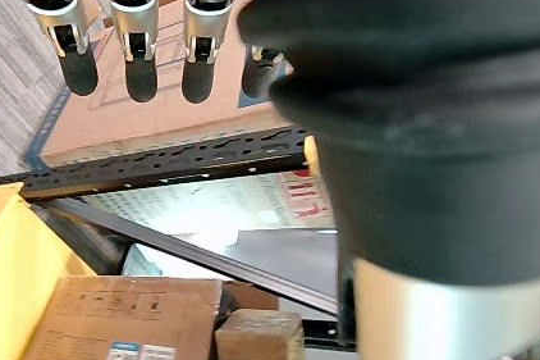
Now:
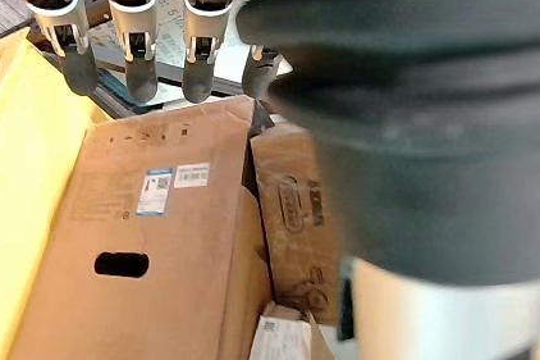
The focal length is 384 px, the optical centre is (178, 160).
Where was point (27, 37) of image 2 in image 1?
[19, 192]
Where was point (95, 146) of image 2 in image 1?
[64, 300]
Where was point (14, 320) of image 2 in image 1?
out of view
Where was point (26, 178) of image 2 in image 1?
out of view
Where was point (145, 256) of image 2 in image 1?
out of view
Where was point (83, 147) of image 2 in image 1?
[53, 298]
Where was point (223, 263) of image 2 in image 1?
out of view
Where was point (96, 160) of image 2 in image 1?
[64, 316]
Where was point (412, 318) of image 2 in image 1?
on the gripper
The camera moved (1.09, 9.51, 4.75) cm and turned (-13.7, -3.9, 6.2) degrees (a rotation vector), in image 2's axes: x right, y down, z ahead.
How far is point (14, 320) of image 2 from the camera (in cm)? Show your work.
In image 1: out of view, so can't triangulate
Estimated depth ~ 46.0 cm
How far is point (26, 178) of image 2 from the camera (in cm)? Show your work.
In image 1: out of view, so can't triangulate
Estimated depth ~ 49.5 cm
